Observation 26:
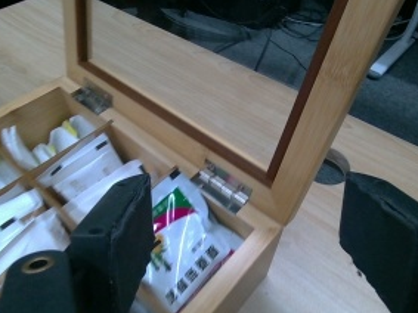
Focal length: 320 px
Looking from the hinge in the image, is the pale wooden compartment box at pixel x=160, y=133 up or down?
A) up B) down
A
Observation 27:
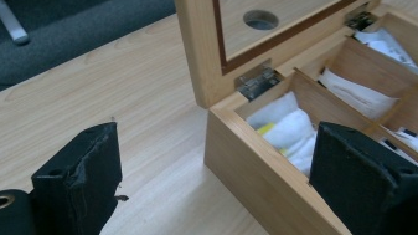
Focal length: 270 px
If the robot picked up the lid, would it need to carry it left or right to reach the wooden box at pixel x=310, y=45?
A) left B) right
B
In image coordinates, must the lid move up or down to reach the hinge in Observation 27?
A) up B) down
B
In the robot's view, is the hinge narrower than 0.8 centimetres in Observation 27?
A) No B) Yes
A
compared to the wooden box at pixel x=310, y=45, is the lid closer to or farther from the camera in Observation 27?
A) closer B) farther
B
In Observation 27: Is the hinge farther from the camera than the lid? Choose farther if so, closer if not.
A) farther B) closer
B
